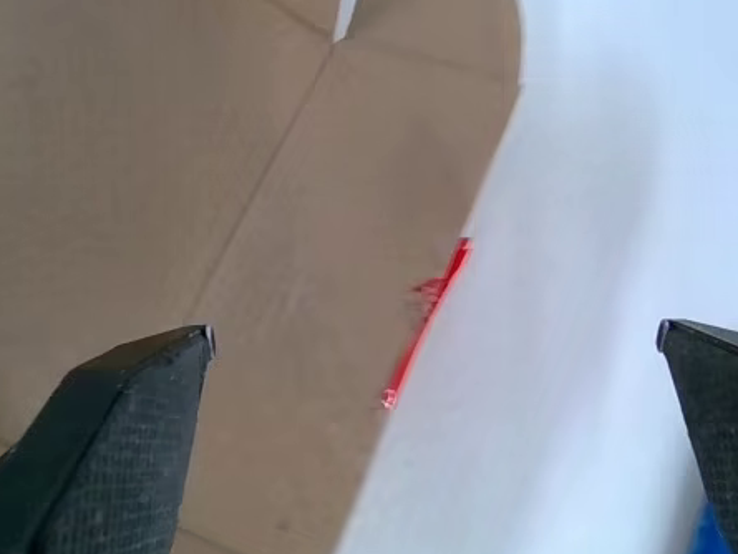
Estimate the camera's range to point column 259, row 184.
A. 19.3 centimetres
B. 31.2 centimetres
A. 19.3 centimetres
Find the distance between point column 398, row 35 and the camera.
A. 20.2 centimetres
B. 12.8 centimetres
A. 20.2 centimetres
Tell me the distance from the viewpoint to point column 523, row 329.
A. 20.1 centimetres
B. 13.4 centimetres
A. 20.1 centimetres
